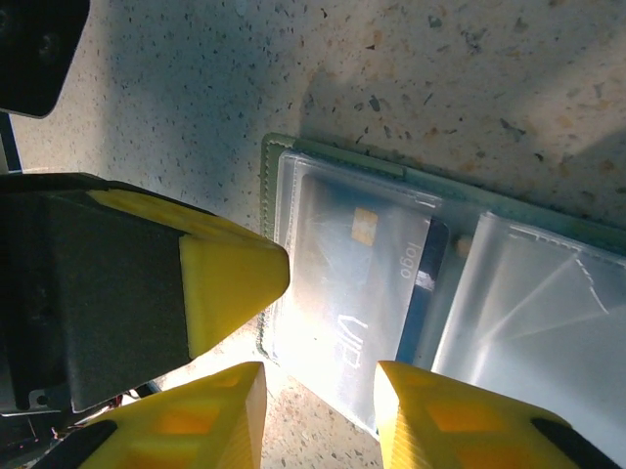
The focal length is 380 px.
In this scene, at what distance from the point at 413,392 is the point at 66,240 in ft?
0.288

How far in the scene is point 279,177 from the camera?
13.9 cm

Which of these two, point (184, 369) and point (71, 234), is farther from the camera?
point (184, 369)

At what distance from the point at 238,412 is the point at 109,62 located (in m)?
0.246

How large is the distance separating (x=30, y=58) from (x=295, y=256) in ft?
0.332

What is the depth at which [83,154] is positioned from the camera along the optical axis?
0.311 m

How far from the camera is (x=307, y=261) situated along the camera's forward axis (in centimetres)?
13.9

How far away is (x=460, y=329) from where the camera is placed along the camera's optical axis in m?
0.106

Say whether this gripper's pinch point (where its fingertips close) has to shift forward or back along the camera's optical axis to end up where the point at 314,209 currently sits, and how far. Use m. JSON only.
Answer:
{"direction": "forward", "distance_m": 0.037}

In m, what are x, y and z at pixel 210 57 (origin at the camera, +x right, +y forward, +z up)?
(-0.045, 0.164, 0.078)

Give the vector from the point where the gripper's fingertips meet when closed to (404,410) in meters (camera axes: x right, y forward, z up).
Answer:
(0.014, -0.027, 0.005)

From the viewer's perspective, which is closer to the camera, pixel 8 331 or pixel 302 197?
pixel 8 331

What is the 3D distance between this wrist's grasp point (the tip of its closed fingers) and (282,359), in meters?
0.080

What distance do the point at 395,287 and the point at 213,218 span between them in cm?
6.8

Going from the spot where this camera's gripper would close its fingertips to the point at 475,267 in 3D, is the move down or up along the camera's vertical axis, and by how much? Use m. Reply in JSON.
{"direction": "up", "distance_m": 0.027}

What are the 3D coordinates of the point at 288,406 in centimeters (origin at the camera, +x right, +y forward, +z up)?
(-1.3, 19.2, -8.5)

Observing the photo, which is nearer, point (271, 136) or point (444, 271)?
point (444, 271)

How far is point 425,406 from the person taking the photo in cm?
6.8

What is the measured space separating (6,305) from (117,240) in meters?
0.035

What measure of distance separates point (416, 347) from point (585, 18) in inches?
3.59

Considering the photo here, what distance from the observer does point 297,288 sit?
147mm

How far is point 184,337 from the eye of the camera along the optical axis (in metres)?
0.103

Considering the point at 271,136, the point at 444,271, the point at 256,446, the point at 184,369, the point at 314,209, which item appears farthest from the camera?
the point at 184,369

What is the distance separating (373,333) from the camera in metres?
0.127

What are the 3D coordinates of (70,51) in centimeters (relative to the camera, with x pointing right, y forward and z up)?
(-7.9, 12.3, 6.1)

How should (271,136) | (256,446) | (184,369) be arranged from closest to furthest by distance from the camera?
(256,446) < (271,136) < (184,369)

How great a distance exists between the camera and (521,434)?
0.058 m
